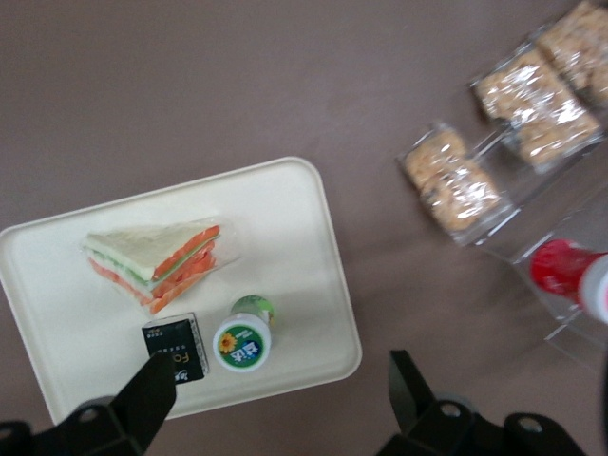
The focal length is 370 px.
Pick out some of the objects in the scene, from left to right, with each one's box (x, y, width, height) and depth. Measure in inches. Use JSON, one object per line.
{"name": "white tray", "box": [0, 158, 361, 265], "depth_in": 17.2}
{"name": "wrapped sandwich", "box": [83, 219, 138, 95], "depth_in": 13.0}
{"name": "small black box", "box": [142, 314, 66, 70], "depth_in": 16.2}
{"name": "clear plastic container", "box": [477, 143, 131, 228], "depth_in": 16.4}
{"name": "red bottle", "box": [530, 239, 78, 84], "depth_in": 11.8}

